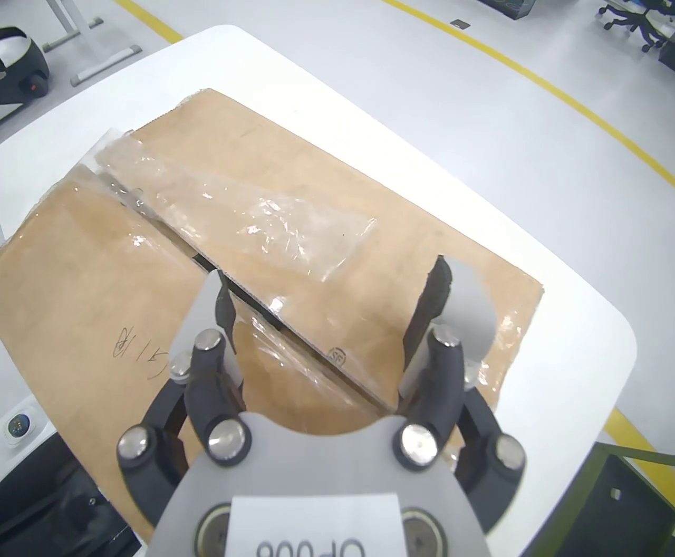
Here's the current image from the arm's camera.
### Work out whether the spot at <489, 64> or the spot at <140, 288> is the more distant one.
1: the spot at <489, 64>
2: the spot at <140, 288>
1: the spot at <489, 64>

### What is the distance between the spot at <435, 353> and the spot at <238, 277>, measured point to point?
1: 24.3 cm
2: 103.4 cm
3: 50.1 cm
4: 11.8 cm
4: 11.8 cm

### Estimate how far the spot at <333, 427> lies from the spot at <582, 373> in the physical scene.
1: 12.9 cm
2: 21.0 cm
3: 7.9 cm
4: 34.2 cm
4: 34.2 cm

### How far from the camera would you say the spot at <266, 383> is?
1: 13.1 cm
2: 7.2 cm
1: 13.1 cm

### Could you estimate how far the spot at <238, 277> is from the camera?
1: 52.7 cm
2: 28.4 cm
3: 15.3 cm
3: 15.3 cm

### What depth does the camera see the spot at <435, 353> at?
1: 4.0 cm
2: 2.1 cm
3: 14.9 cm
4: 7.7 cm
4: 7.7 cm

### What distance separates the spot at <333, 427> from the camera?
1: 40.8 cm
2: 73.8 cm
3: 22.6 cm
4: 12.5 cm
4: 12.5 cm

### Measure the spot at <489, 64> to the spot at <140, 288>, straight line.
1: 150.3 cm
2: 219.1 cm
2: 219.1 cm

